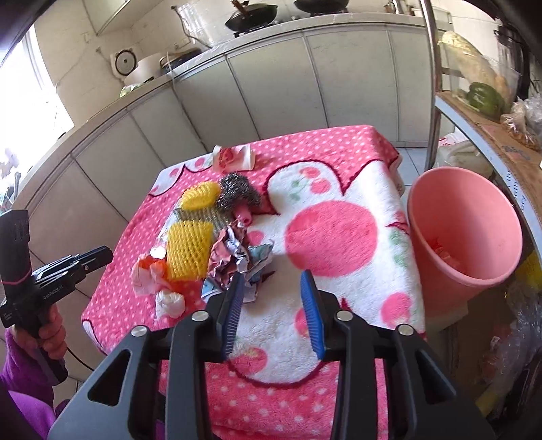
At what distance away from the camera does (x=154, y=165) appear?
34.36 inches

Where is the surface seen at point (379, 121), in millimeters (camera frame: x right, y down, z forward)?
(564, -536, 898)

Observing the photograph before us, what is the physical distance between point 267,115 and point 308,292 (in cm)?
111.0

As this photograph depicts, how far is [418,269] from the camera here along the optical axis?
24.5cm

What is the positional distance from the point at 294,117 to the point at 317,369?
43.48 inches

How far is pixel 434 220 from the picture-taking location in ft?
1.094

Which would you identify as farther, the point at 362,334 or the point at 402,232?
the point at 402,232

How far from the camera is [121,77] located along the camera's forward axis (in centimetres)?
96.3

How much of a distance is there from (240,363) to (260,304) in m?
0.066

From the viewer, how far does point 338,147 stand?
33.0 centimetres

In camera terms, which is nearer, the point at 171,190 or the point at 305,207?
the point at 305,207

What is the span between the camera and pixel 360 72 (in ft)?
2.360

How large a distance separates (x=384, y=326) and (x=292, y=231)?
153 millimetres

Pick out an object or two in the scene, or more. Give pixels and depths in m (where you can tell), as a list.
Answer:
- steel scourer (237,194): 0.270 m
- pink bin (464,233)
- yellow sponges (188,251): 0.233 m
- crumpled foil wrapper (237,257): 0.187 m

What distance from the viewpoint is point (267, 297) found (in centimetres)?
20.7

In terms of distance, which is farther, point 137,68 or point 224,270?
point 137,68

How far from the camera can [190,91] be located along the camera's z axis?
37.20 inches

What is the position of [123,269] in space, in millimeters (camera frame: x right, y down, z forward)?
(-279, 86, 312)
